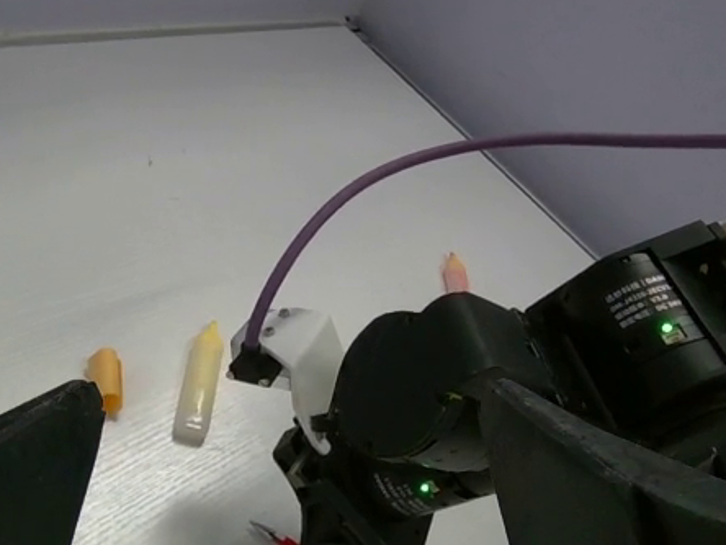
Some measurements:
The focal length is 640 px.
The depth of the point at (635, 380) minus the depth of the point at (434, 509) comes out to -8.6 centimetres.
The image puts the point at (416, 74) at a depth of 99.9 centimetres.
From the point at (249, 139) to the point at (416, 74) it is 40.2 centimetres.
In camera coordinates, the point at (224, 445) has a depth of 44.1 centimetres.
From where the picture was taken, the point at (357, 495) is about 32.7 centimetres away.
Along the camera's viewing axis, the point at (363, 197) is 70.8 centimetres out.
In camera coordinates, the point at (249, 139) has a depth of 68.8 centimetres.
